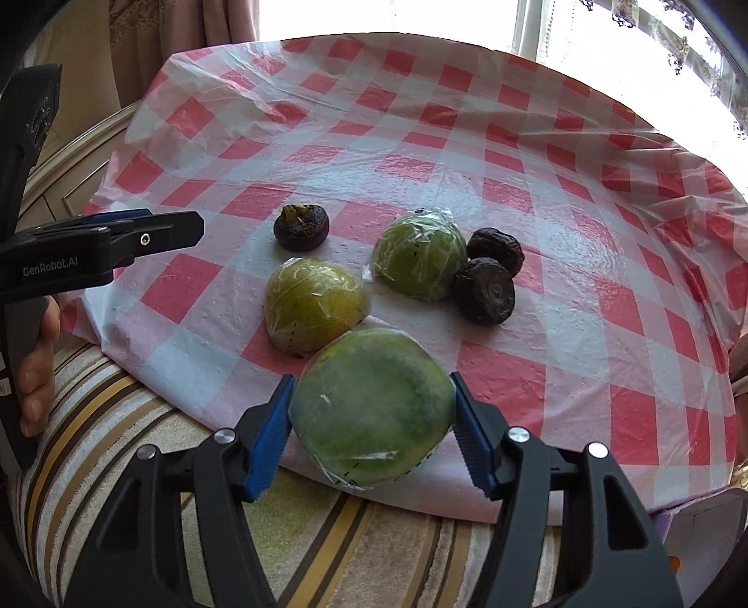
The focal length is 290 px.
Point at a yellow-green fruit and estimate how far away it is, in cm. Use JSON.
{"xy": [315, 300], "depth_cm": 14.2}
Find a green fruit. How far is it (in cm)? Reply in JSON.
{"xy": [372, 404], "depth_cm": 9.8}
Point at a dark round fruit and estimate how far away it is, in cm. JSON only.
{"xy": [484, 285], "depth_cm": 15.1}
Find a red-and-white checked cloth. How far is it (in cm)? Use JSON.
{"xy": [372, 127], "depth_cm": 37.5}
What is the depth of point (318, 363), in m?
0.107
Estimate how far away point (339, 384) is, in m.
0.101
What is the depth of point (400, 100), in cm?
40.6
